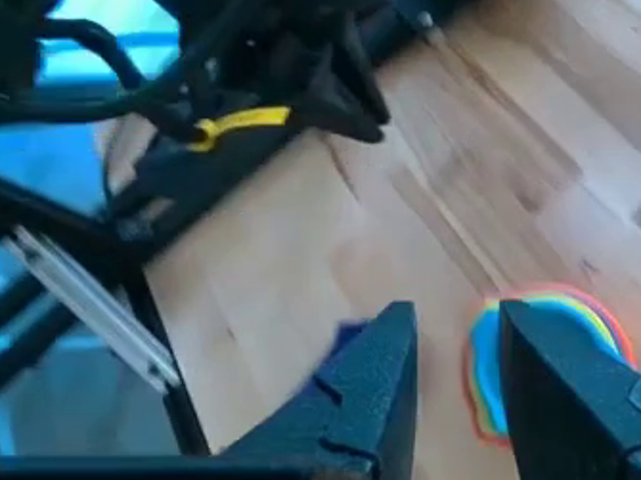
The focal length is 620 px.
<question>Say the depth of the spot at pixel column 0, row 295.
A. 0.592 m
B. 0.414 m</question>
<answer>A. 0.592 m</answer>
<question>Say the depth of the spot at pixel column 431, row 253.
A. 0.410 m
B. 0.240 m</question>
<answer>A. 0.410 m</answer>
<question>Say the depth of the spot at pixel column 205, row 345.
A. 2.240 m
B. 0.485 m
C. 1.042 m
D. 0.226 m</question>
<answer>B. 0.485 m</answer>
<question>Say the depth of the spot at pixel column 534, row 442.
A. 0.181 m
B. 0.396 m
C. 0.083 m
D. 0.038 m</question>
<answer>C. 0.083 m</answer>
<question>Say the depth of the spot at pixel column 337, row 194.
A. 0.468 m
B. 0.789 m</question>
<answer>A. 0.468 m</answer>
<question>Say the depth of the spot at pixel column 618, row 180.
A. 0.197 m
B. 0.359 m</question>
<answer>B. 0.359 m</answer>
